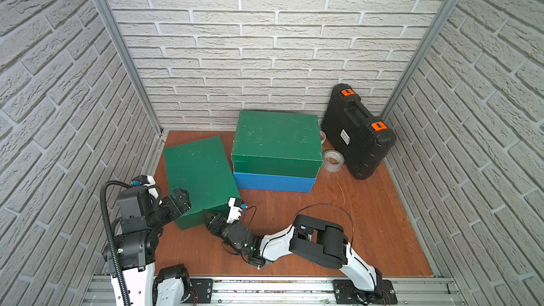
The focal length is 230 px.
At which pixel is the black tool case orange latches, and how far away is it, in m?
(344, 109), 0.993 m
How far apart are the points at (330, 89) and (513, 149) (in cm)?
65.3
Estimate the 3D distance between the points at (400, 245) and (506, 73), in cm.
62.8
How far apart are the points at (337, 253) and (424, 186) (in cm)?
63.3
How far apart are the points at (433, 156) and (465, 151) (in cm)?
13.2
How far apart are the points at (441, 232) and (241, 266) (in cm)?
73.8
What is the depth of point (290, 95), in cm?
111.6
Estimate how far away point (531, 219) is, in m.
0.55
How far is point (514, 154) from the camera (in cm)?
58.7
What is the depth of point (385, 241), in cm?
87.4
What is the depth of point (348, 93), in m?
0.99
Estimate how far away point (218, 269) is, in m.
0.80
